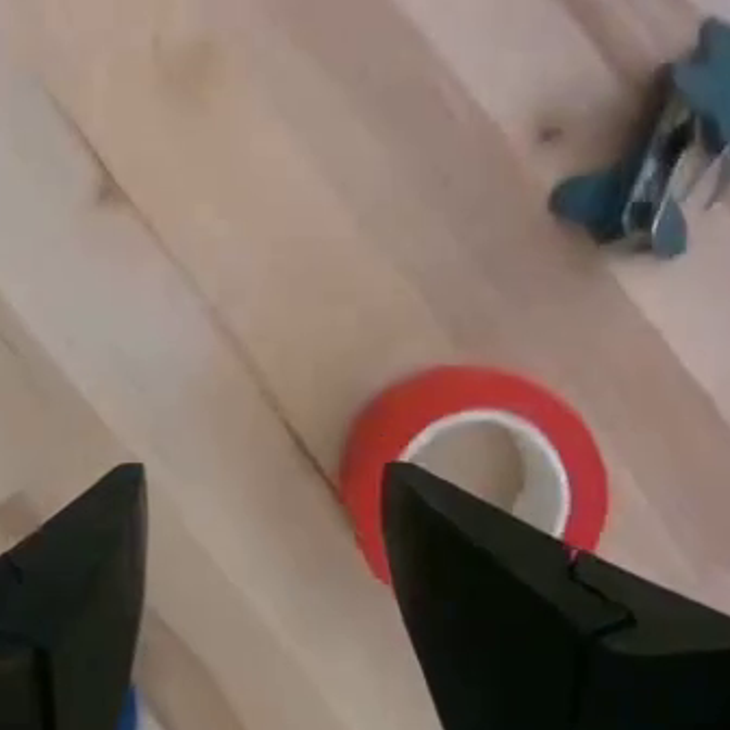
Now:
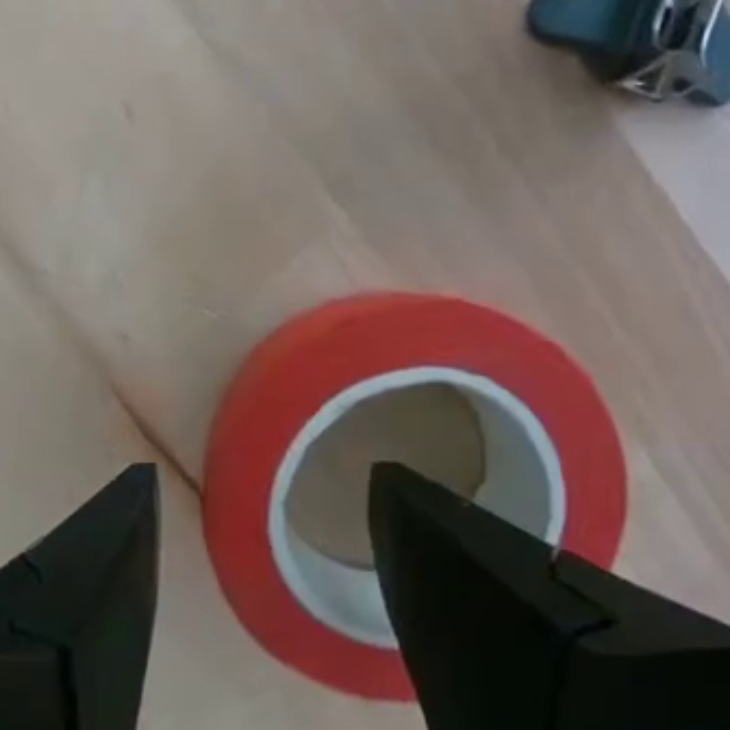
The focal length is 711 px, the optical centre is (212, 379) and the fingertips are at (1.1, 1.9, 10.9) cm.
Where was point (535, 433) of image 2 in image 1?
[551, 456]
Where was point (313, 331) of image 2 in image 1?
[412, 386]
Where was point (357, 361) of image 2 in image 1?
[439, 405]
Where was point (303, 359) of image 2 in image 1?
[405, 403]
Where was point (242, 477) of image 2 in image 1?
[365, 480]
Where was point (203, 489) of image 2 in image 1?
[338, 488]
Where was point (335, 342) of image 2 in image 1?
[426, 393]
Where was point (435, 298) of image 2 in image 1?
[490, 369]
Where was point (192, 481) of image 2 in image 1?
[330, 482]
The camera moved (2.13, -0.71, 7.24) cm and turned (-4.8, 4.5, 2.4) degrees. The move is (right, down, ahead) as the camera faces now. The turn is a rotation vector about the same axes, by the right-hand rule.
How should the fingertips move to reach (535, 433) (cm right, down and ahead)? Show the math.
In image 1: (551, 456)
Lens distortion: small
Corrected for the turn = (551, 456) rotated by (4.8, -4.5, -2.4) degrees = (485, 382)
Parallax in y = 382 - 433 = -51 px
Pixels from centre = 382 - 379 = 3 px
Depth = (focal length × move down - pixels from centre × move ahead) / parallax = (711 × (-0.71) - 3 × 7.24) / (-51) = (-504.81 - 21.72) / (-51) = -526.53 / (-51) = 10.3 cm
Right of the camera = (x - centre x) × depth / focal length = (535 - 212) × 10.3 / 711 = 4.7 cm
Down from the camera = (y - centre y) × depth / focal length = (433 - 379) × 10.3 / 711 = 0.8 cm
Offset = (right, down, depth) - fingertips = (4.7, 0.8, 10.3) - (1.1, 1.9, 10.9) = (3.6, -1.1, -0.6) cm
Would the fingertips close on that exact spot? maybe
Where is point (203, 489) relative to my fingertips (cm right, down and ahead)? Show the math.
In image 1: (338, 488)
Lens distortion: small
Corrected for the turn = (338, 488) rotated by (4.8, -4.5, -2.4) degrees = (283, 423)
Parallax in x = 283 - 203 = 80 px
Pixels from centre = 283 - 212 = 71 px
Depth = (focal length × move right - pixels from centre × move ahead) / parallax = (711 × 2.13 - 71 × 7.24) / 80 = (1514.43 - 514.04) / 80 = 1000.39 / 80 = 12.5 cm
Right of the camera = (x - centre x) × depth / focal length = (203 - 212) × 12.5 / 711 = -0.2 cm
Down from the camera = (y - centre y) × depth / focal length = (489 - 379) × 12.5 / 711 = 1.9 cm
Offset = (right, down, depth) - fingertips = (-0.2, 1.9, 12.5) - (1.1, 1.9, 10.9) = (-1.3, 0.0, 1.6) cm
Would the fingertips close on that exact spot? maybe
